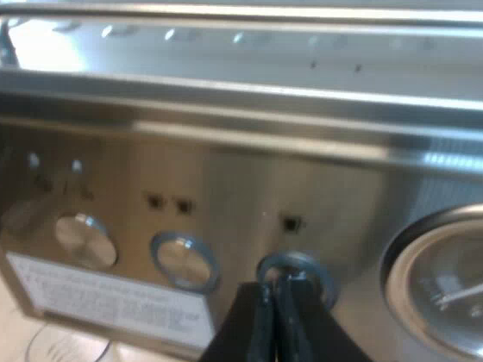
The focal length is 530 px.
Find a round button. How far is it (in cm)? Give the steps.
Pixel: (81, 235)
Edge pixels: (66, 216), (108, 266)
Span in the image = sqrt((108 - 66)**2 + (266 - 216)**2) = 65 px
Actual span ~ 1.8 cm
Depth = focal length * actual span / span in the image = 530 * 1.8 / 65 = 14.7 cm
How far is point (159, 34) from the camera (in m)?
0.123
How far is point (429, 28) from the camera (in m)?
0.109
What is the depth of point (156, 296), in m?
0.149
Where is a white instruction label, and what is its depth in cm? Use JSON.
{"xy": [164, 313], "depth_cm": 15.2}
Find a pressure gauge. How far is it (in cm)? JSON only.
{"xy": [463, 284], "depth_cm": 11.1}
